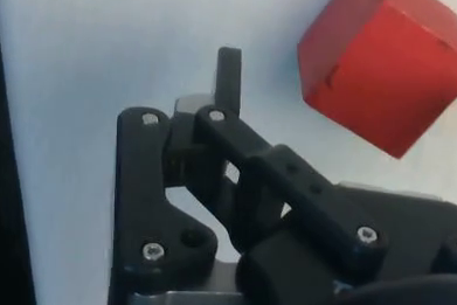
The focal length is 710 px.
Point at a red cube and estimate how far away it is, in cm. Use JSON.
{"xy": [386, 56], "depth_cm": 25.7}
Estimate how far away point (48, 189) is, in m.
0.355
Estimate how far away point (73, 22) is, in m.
0.303
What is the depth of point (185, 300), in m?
0.146
